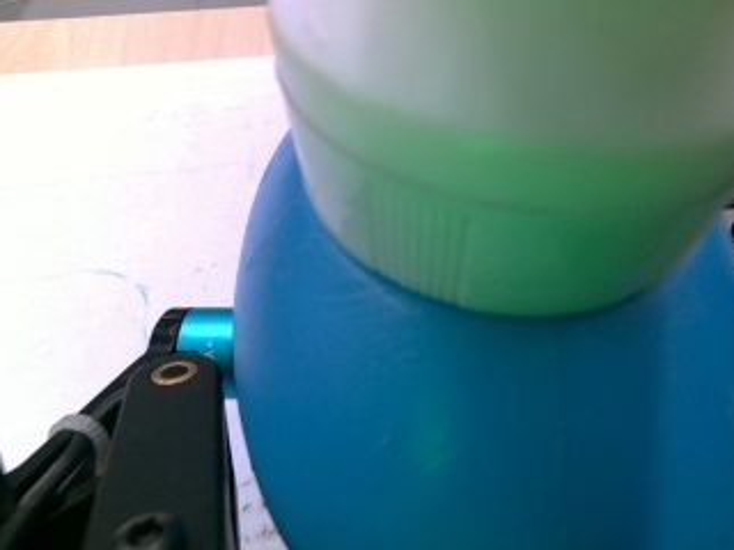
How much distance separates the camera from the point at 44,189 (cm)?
30.4 centimetres.
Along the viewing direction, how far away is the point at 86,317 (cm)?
25.0 centimetres.
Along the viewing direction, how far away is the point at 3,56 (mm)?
411 millimetres.
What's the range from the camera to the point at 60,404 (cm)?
22.4 centimetres.
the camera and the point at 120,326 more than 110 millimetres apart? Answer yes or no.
Yes.
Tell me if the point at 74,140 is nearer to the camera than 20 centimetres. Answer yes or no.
No.
